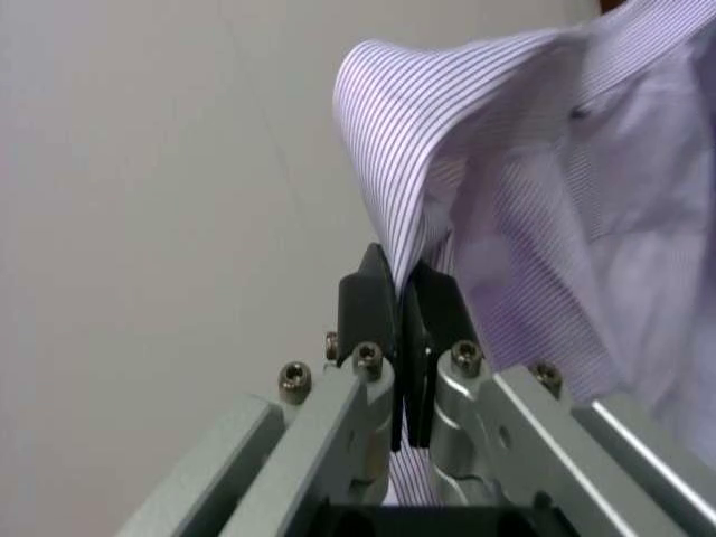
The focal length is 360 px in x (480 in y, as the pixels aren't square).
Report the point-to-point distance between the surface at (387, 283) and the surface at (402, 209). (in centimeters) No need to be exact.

2

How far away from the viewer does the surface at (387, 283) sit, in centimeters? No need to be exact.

12

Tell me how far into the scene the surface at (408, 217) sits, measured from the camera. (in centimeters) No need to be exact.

12

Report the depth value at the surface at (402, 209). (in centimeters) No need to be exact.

12

